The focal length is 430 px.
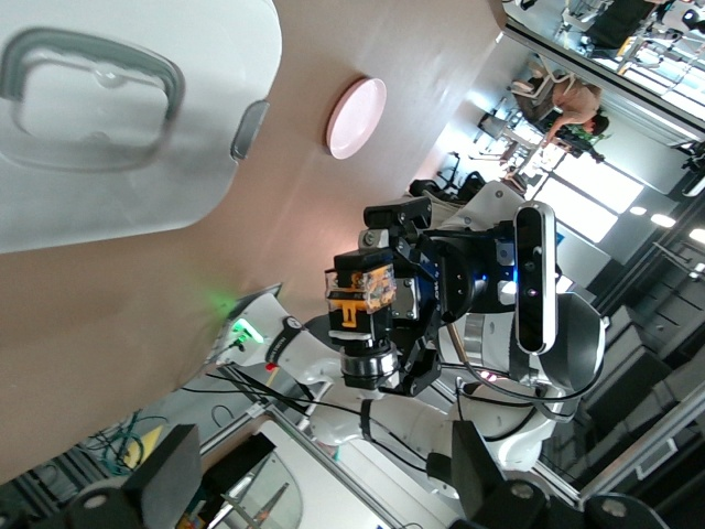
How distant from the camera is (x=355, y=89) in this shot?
82.8 centimetres

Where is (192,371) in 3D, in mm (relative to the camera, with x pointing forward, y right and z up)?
(1061, -409, -256)

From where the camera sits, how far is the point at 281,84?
2.192ft

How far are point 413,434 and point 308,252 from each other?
0.575 meters

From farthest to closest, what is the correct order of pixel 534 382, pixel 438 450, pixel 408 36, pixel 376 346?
pixel 408 36
pixel 438 450
pixel 534 382
pixel 376 346

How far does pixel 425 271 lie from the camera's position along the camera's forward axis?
32.3 cm

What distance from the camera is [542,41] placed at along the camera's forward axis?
122.6 centimetres

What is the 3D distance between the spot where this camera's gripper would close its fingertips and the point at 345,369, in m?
0.121

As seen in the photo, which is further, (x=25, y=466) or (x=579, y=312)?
(x=25, y=466)

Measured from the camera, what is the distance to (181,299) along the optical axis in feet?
2.688

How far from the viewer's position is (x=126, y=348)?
77.0 cm

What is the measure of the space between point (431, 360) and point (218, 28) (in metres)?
0.315

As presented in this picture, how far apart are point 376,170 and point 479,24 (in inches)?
19.28

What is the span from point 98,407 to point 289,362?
40.0 cm

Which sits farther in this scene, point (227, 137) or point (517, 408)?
point (517, 408)

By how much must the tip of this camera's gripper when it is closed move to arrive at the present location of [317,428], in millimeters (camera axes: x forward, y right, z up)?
(779, -74, -290)

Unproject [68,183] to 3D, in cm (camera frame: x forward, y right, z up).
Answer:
(31.1, -21.1, 6.3)

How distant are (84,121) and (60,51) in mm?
49

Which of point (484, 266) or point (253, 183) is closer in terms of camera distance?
point (484, 266)

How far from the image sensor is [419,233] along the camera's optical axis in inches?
12.69

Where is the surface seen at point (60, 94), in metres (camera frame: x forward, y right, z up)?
(0.269, -0.188, 0.111)

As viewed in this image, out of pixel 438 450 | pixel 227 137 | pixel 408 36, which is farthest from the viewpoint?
pixel 408 36

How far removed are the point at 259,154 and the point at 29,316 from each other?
0.411 m

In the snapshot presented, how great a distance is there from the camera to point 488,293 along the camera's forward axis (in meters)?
0.354

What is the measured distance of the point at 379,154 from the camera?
3.874 ft

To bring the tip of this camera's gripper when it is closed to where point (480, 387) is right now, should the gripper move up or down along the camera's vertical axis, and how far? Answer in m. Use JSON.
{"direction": "down", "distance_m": 0.125}

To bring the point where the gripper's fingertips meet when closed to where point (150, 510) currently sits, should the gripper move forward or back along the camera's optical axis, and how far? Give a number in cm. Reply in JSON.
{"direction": "back", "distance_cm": 5.0}
